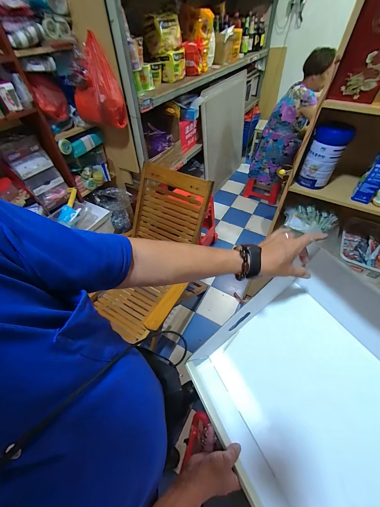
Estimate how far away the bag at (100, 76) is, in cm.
95.5
